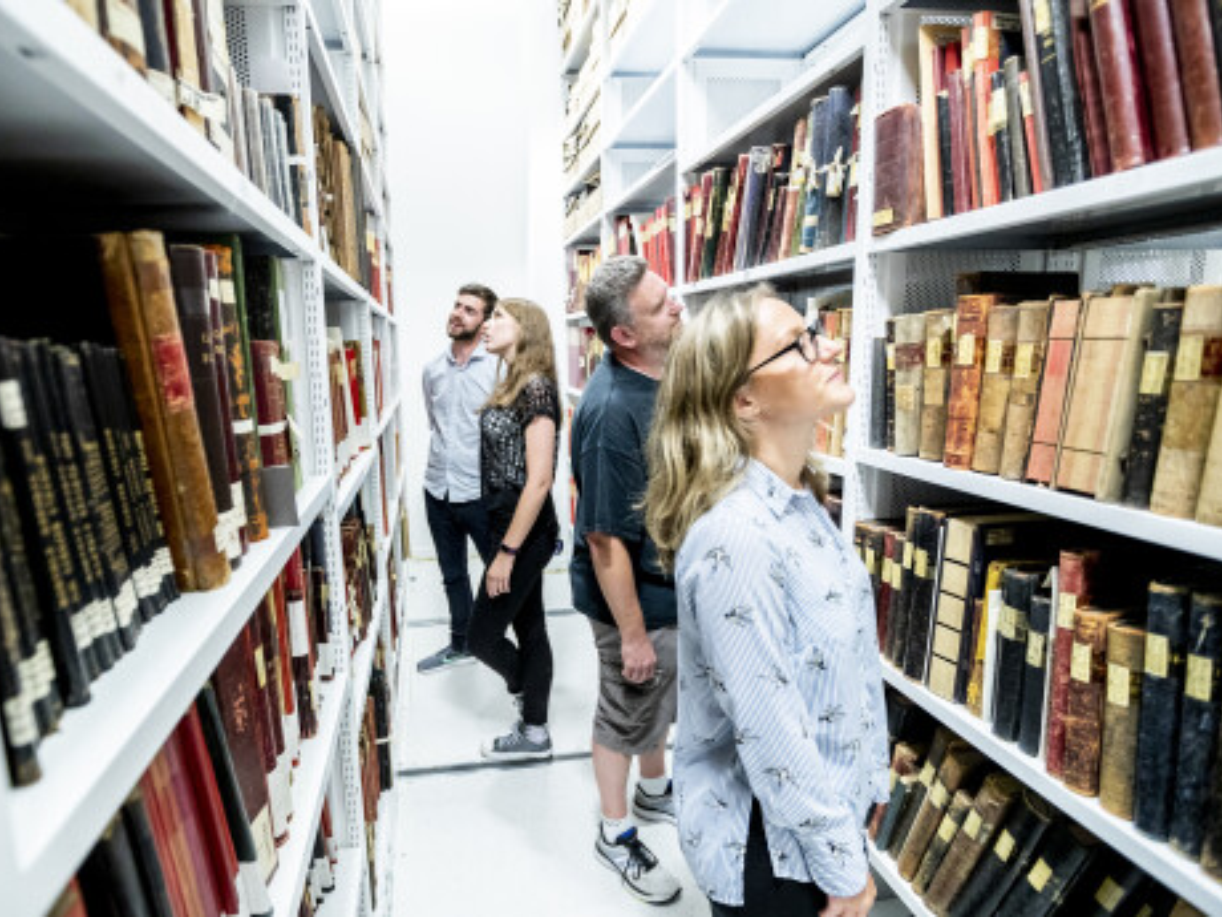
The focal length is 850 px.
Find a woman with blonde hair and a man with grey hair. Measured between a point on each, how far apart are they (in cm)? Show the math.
Woman with blonde hair: pixel (522, 519), depth ≈ 267.0 cm
Man with grey hair: pixel (625, 570), depth ≈ 205.8 cm
Gap in the image plane ≈ 25.5 cm
Depth gap = 267.0 - 205.8 = 61.2 cm
Total distance = sqrt(gap in the image plane^2 + depth gap^2) = sqrt(25.5^2 + 61.2^2) = 66.3 cm
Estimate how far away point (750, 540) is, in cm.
135.4
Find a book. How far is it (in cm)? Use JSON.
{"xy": [1199, 716], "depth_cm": 121.5}
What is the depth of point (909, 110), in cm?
168.6
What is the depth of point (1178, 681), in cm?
124.6
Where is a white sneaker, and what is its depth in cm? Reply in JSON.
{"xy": [636, 867], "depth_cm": 229.0}
